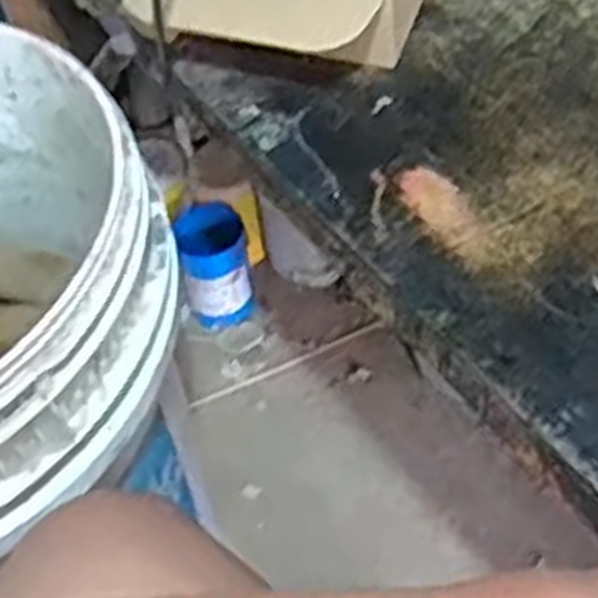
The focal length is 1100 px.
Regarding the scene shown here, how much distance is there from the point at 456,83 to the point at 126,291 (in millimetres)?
283

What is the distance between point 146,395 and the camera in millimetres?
771

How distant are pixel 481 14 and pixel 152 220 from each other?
30.5 centimetres

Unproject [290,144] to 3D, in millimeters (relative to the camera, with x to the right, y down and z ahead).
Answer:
(-6, -111, 787)

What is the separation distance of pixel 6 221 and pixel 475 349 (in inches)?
21.48

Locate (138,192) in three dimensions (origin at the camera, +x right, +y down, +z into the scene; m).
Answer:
(-0.109, -0.074, 0.756)

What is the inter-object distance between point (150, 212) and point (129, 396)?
132mm

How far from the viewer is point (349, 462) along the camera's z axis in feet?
4.065

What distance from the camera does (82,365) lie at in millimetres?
717

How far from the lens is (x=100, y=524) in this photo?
74.7cm

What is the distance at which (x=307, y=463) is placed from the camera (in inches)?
48.60

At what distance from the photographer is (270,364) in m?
1.312

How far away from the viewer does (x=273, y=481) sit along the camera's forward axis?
1.226m

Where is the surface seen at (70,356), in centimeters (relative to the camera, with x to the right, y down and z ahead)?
(-13.8, 3.4, 68.6)

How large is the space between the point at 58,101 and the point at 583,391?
1.527ft

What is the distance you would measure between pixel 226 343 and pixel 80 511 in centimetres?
58.7

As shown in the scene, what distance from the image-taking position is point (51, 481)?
719mm

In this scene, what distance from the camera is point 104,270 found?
2.305 ft
